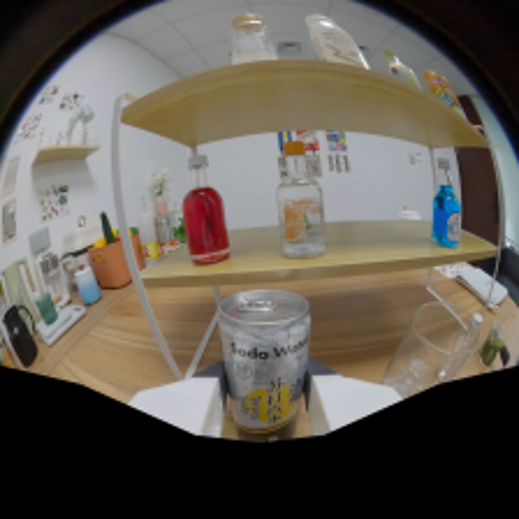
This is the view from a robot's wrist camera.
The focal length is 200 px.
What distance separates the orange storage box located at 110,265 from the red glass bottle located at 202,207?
55.3 cm.
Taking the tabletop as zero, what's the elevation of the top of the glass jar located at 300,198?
24.9 cm.
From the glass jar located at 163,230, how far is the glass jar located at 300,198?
55.8 cm.
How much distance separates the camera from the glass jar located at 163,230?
58.9 cm.
